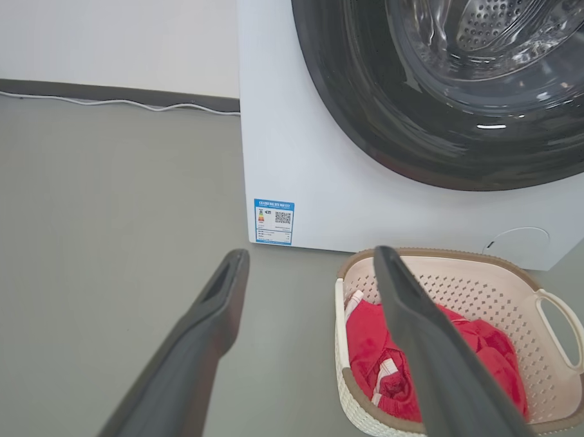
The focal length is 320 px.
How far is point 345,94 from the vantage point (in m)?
0.35

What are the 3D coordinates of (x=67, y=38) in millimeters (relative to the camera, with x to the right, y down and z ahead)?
(-584, -471, 869)

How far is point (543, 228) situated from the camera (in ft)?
1.55

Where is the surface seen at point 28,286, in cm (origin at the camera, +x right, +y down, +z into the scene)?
(-41.6, 10.8, 51.4)

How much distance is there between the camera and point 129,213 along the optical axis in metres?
0.66

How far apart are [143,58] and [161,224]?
1.743 ft

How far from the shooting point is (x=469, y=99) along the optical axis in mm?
361

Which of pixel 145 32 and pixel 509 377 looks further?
pixel 145 32

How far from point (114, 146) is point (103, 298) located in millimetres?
469

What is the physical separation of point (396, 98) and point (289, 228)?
0.28 metres

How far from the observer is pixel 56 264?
550 millimetres

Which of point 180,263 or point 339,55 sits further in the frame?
point 180,263

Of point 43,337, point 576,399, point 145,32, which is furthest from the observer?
point 145,32

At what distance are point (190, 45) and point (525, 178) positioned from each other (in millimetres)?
837

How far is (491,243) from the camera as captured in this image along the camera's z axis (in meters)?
0.51

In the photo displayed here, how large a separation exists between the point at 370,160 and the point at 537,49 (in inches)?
8.85

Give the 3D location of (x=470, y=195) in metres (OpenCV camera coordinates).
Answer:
(0.263, -0.034, 0.447)

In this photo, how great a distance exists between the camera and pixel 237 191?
0.73m

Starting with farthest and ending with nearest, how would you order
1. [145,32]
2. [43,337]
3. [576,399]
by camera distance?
[145,32] > [43,337] > [576,399]

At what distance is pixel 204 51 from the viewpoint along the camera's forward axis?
86.3 cm

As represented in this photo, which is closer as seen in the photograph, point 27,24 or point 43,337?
point 43,337

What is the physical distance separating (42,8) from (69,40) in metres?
0.09

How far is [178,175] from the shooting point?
76.1 cm
